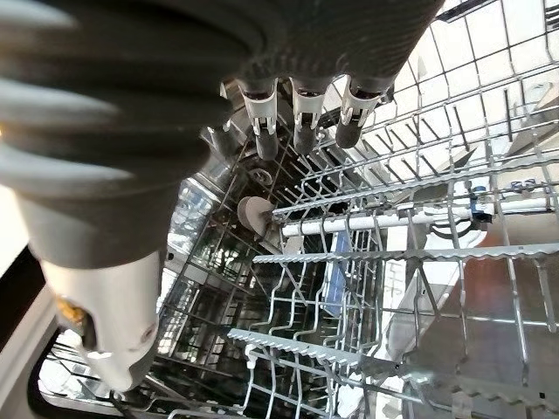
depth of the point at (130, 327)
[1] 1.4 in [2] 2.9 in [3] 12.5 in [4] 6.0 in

2

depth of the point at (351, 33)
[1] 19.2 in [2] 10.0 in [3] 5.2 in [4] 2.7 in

4

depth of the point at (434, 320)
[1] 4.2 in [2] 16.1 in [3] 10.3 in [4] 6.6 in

3

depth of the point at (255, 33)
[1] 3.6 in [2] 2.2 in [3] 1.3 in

2

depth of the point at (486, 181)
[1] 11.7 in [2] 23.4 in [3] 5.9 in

1

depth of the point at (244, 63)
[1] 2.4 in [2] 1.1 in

1

